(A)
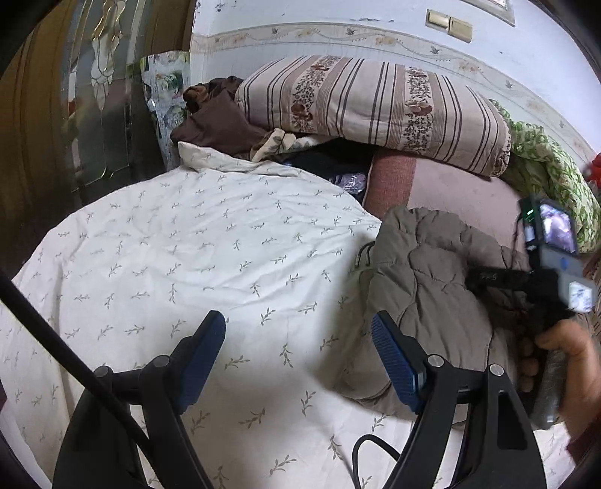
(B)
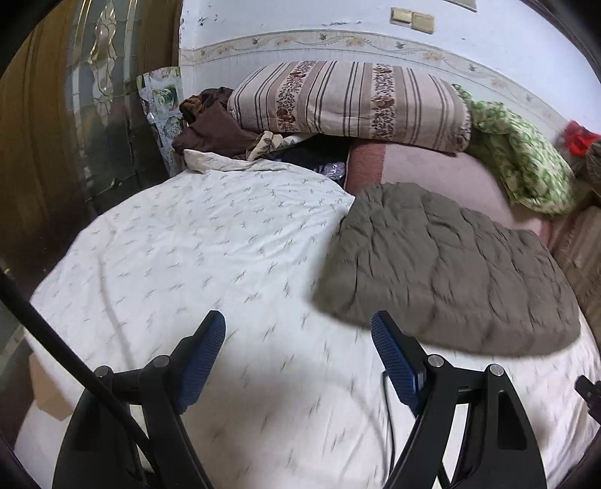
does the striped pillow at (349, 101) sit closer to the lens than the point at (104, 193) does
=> Yes.
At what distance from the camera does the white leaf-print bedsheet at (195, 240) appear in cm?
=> 40.9 centimetres.
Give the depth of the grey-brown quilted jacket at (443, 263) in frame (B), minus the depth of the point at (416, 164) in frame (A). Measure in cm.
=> -23.5 centimetres.
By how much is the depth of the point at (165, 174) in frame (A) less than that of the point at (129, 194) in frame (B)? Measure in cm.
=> 27.6 centimetres.
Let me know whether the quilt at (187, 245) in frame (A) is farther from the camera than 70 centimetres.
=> No.
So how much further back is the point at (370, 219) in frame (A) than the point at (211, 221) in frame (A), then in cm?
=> 10.5 centimetres.
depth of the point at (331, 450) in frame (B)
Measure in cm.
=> 16.2 centimetres.
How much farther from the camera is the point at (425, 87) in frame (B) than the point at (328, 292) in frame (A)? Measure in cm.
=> 18.2 centimetres.
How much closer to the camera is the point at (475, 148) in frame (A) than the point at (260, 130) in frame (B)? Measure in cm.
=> 27.5 centimetres.
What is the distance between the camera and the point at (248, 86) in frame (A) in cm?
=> 50.9 centimetres.
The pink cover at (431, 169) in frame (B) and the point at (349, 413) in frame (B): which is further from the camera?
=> The pink cover at (431, 169) in frame (B).
